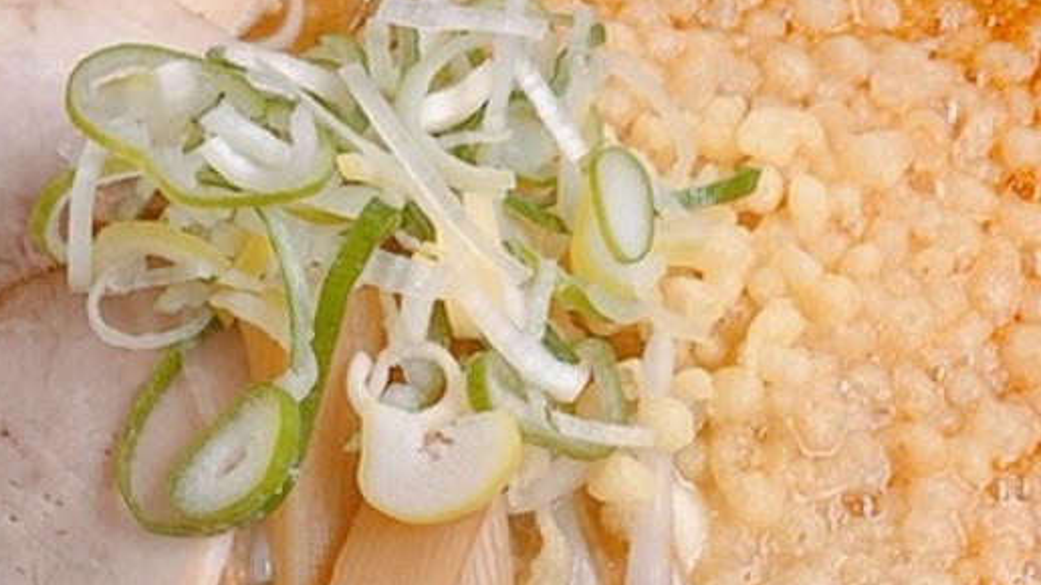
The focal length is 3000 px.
- what is distance of the shredded green onion seen at <400, 218> to the camera
In mm, please. Tell me briefly.
- 332 mm from the camera.
